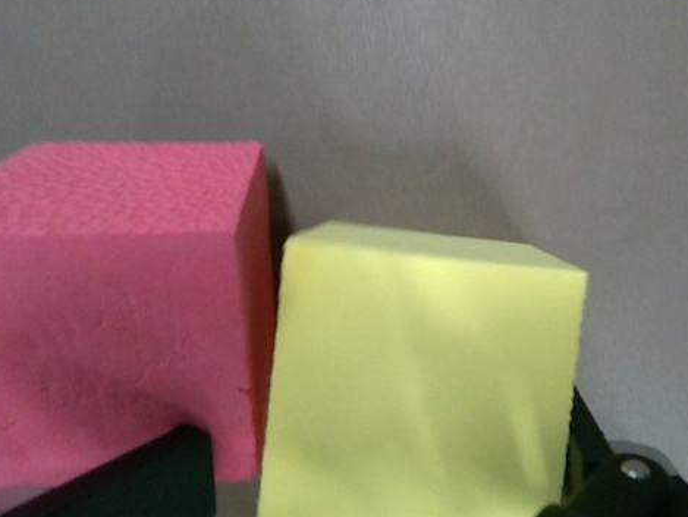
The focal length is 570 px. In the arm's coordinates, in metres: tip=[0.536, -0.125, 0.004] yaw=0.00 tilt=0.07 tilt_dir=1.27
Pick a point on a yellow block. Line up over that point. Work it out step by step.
Yellow block: at (423, 384)
Going straight down, the gripper lands at: (373, 410)
Gap right in the image ≈ 0.013 m
Gap up in the image ≈ 0.025 m
Image right, in the arm's axes = (cos(yaw), sin(yaw)) = (cos(0.00), sin(0.00)) = (1.000, 0.000)
Image up, in the arm's axes = (-sin(yaw), cos(yaw)) = (0.000, 1.000)
Move = gap right × image right + gap up × image up = 0.013 × (1.000, 0.000) + 0.025 × (0.000, 1.000) = (0.013, 0.025) m
Target = tip + move = (0.536, -0.125) + (0.013, 0.025) = (0.549, -0.100) m
Length of the move = √(0.013² + 0.025²) = 0.028 m
Lined up before the move (within 0.02 m)? 0.028 ≥ 0.02, so no
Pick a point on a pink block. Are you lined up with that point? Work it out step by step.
Pink block: at (106, 300)
Going straight down, the gripper lands at: (373, 410)
Gap right in the image ≈ -0.050 m
Gap up in the image ≈ 0.044 m
Image right, in the arm's axes = (cos(yaw), sin(yaw)) = (cos(0.00), sin(0.00)) = (1.000, 0.000)
Image up, in the arm's axes = (-sin(yaw), cos(yaw)) = (0.000, 1.000)
Move = gap right × image right + gap up × image up = -0.050 × (1.000, 0.000) + 0.044 × (0.000, 1.000) = (-0.050, 0.044) m
Target = tip + move = (0.536, -0.125) + (-0.050, 0.044) = (0.486, -0.081) m
Length of the move = √((-0.050)² + 0.044²) = 0.067 m
Lined up (within 0.02 m)? 0.067 ≥ 0.02, so no
